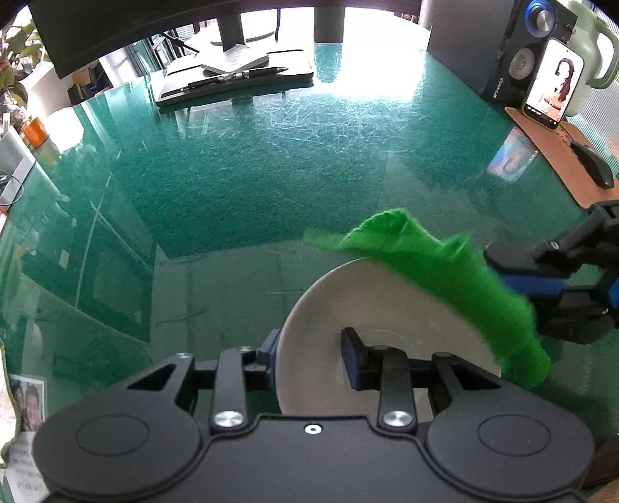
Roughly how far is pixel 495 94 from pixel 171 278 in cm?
52.0

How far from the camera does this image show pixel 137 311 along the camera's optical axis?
7.62 inches

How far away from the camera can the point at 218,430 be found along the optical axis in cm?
5.6

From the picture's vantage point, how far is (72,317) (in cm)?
18.6

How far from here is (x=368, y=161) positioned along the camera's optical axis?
26.6 cm

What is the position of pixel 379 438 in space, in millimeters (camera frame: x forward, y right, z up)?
(54, 14, -37)

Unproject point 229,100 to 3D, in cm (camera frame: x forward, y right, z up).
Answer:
(31.9, -11.0, 22.0)

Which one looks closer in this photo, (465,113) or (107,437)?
(107,437)

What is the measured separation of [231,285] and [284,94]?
0.871ft

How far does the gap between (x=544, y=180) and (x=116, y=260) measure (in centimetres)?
49.6

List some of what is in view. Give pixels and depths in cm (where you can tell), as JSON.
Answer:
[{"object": "glass-topped green desk", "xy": [240, 170]}, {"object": "shallow white ceramic bowl", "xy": [329, 306], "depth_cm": 13.5}]

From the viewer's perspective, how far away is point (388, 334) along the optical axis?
14.3 cm

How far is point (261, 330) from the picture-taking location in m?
0.191

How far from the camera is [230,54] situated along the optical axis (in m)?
0.351

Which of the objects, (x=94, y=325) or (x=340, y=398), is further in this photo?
(x=94, y=325)

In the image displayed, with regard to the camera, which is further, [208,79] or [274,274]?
[208,79]

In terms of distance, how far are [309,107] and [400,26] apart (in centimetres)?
62.6

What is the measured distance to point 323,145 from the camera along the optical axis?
0.275m
